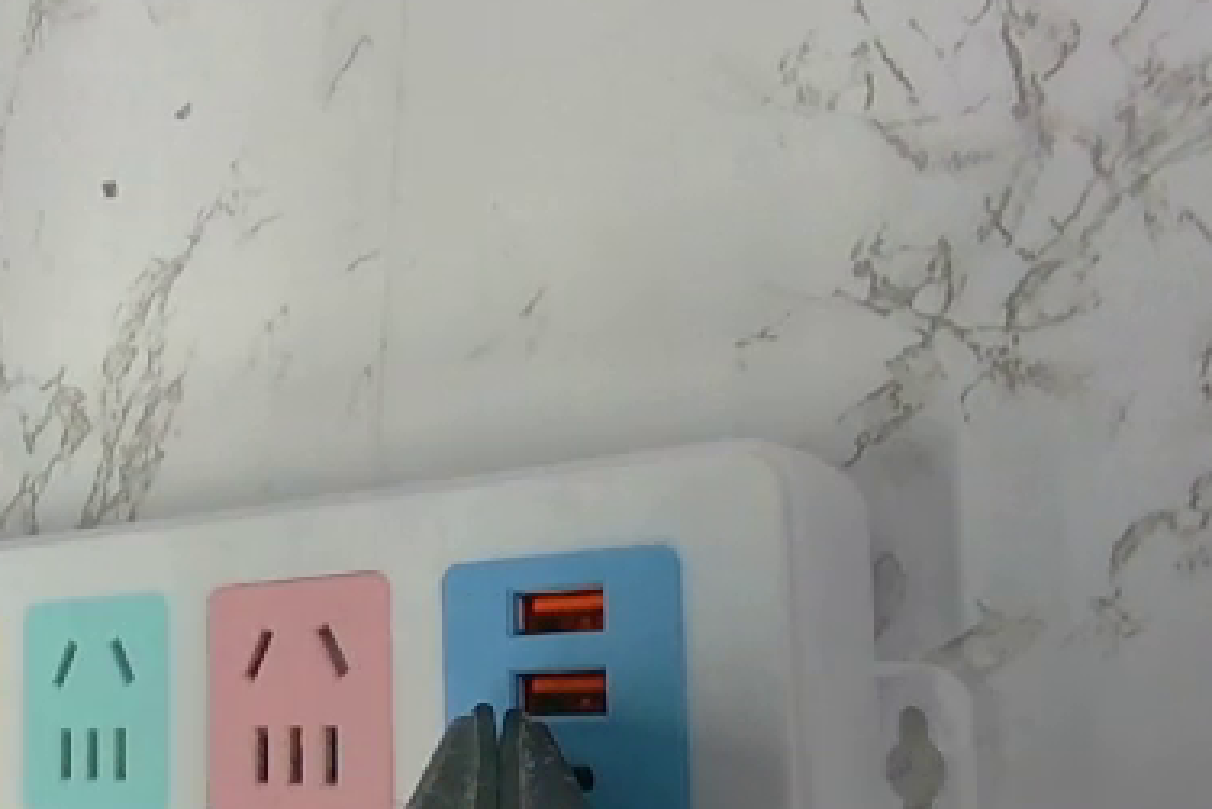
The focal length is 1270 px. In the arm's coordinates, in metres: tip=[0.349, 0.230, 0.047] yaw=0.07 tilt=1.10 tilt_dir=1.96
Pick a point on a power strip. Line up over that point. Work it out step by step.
Power strip: pixel (78, 749)
Spot straight below the gripper: (638, 749)
Error right in the image ≈ -0.082 m
Error up in the image ≈ 0.001 m
Image right, in the arm's axes = (cos(yaw), sin(yaw)) = (cos(0.07), sin(0.07)) = (0.998, 0.070)
Image up, in the arm's axes = (-sin(yaw), cos(yaw)) = (-0.070, 0.998)
Move = error right · image right + error up · image up = -0.082 · (0.998, 0.070) + 0.001 · (-0.070, 0.998) = (-0.082, -0.005) m
Target = tip + move = (0.349, 0.230) + (-0.082, -0.005) = (0.267, 0.225) m
Length of the move = √((-0.082)² + (-0.005)²) = 0.082 m
Lined up before moving (within 0.02 m)? 0.082 ≥ 0.02, so no
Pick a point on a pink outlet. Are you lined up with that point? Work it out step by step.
Pink outlet: pixel (301, 649)
Spot straight below the gripper: (638, 749)
Error right in the image ≈ -0.035 m
Error up in the image ≈ 0.013 m
Image right, in the arm's axes = (cos(yaw), sin(yaw)) = (cos(0.07), sin(0.07)) = (0.998, 0.070)
Image up, in the arm's axes = (-sin(yaw), cos(yaw)) = (-0.070, 0.998)
Move = error right · image right + error up · image up = -0.035 · (0.998, 0.070) + 0.013 · (-0.070, 0.998) = (-0.036, 0.011) m
Target = tip + move = (0.349, 0.230) + (-0.036, 0.011) = (0.313, 0.241) m
Length of the move = √((-0.036)² + 0.011²) = 0.038 m
Lined up (within 0.02 m)? 0.038 ≥ 0.02, so no
